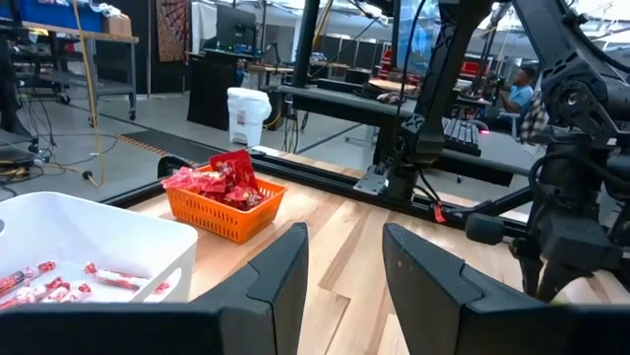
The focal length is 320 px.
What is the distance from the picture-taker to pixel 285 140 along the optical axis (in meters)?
1.248

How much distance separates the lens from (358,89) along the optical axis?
1133 millimetres

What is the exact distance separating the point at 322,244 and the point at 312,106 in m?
0.675

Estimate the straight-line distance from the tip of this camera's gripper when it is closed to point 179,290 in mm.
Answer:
236

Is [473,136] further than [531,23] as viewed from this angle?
Yes

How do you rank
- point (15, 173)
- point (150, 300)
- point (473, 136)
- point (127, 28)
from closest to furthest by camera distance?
point (150, 300) → point (473, 136) → point (15, 173) → point (127, 28)

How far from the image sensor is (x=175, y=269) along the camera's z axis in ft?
0.884

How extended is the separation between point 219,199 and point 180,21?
5.786 m

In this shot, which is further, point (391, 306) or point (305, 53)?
point (305, 53)

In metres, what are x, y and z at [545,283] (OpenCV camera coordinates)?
(0.263, 0.119, 0.364)

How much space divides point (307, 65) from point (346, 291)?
0.863 metres

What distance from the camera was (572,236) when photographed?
0.312 meters

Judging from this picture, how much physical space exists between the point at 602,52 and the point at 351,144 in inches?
160.32

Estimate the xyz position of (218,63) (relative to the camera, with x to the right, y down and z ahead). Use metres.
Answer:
(-1.287, -1.506, 4.102)

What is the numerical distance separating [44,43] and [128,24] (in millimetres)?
1069

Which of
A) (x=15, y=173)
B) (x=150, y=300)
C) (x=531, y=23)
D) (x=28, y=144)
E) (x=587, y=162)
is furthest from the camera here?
(x=28, y=144)

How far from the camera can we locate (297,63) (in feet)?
3.483

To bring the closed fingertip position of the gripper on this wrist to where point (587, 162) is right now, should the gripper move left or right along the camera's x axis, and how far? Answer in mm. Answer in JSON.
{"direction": "right", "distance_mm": 269}

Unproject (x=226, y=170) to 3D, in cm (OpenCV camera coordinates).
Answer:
(-14.2, -1.6, 49.7)

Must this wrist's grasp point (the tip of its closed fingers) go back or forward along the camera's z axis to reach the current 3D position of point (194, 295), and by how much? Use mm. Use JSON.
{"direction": "forward", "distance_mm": 228}

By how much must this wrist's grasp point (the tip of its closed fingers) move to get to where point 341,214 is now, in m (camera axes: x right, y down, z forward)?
(0.031, 0.041, 0.460)

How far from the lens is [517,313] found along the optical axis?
4.5cm

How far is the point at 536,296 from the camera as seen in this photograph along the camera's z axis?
38.0 centimetres

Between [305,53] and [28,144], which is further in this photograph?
[28,144]

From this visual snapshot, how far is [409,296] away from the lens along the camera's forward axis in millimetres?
82

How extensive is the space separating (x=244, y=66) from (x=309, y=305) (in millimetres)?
4571

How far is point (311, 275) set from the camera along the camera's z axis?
0.398 meters
